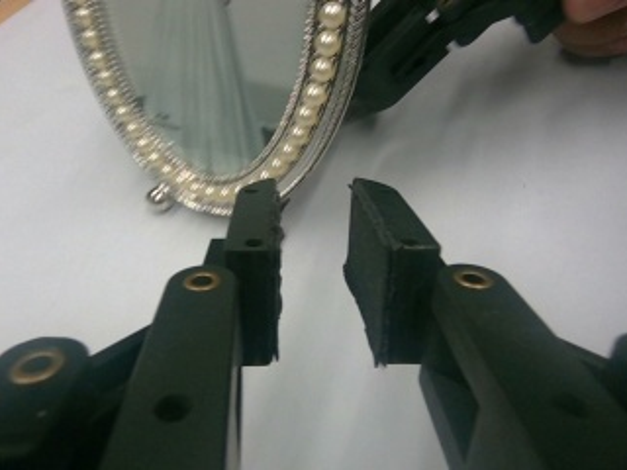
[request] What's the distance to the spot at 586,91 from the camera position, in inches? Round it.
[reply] ~9 in
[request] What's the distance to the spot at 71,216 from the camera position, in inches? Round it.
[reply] ~8 in
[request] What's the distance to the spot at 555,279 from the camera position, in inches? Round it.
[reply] ~6 in
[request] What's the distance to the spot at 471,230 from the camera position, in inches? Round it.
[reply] ~7 in
